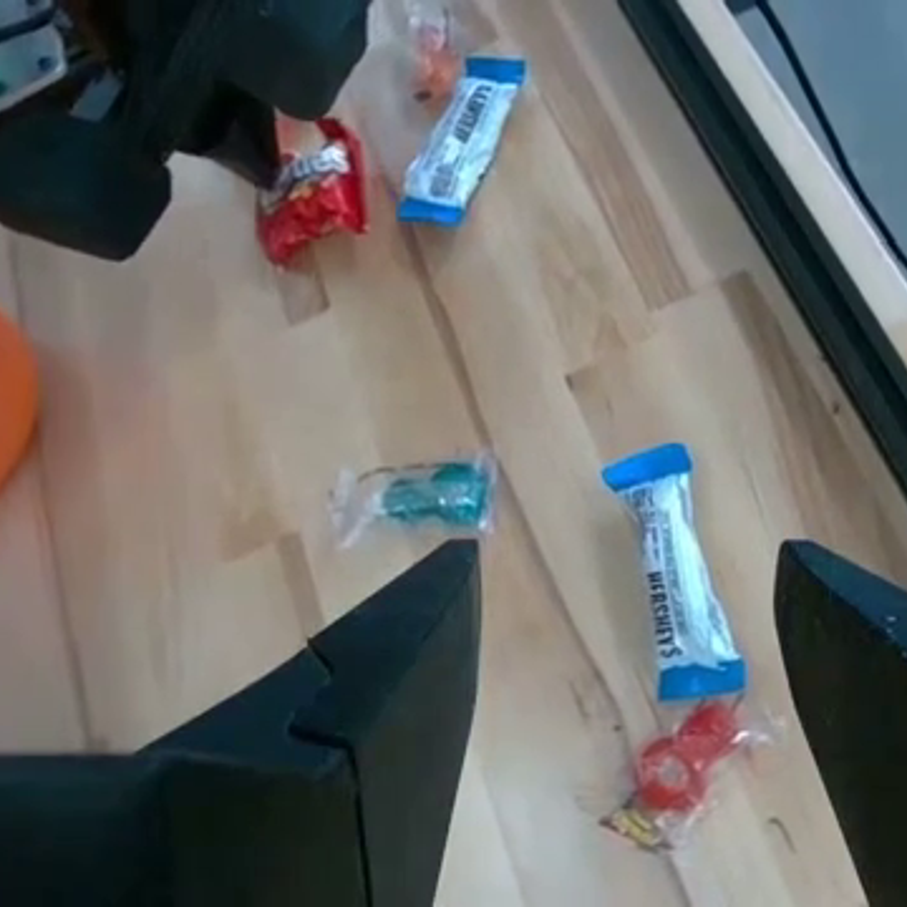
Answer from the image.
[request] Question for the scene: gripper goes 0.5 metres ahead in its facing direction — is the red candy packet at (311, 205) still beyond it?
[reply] Nope
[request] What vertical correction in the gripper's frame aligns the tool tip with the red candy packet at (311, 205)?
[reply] Shift 0.028 metres up.
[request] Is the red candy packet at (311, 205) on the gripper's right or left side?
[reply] Left, I think.
